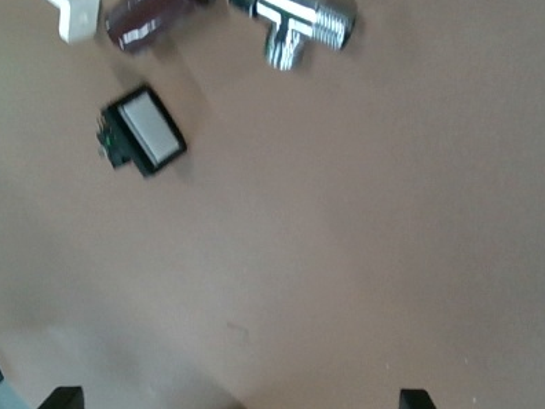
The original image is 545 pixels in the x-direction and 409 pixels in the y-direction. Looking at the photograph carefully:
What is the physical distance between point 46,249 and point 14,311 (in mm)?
167

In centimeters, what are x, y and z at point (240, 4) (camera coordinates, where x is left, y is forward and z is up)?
(1.5, 25.1, 9.3)

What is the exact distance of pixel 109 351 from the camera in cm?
55.8

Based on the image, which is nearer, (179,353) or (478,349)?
(478,349)

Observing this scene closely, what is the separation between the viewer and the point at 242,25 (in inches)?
11.02

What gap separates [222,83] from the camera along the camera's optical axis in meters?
0.306

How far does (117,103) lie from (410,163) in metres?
0.174

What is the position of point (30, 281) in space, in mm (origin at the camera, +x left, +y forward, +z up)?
(253, 556, -81)

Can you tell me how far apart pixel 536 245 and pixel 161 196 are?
244 mm

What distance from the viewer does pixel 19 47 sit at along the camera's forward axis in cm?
37.0

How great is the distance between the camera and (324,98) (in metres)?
0.280

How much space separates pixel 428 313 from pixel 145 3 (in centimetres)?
23.8

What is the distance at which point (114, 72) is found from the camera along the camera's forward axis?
0.341m

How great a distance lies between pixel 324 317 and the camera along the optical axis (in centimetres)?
37.0

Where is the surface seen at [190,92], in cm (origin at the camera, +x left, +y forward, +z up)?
(4.9, 32.1, 6.7)

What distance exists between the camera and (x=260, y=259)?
1.214 ft

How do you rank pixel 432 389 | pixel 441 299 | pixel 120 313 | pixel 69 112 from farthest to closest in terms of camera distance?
pixel 120 313
pixel 69 112
pixel 432 389
pixel 441 299

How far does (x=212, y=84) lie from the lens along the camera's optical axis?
31.0cm

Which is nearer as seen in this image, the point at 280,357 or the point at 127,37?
the point at 127,37

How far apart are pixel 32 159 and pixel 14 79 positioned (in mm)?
70

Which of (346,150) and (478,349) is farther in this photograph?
(478,349)

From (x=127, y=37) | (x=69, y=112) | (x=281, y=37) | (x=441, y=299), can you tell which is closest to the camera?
(x=281, y=37)

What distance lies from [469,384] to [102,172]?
11.71 inches
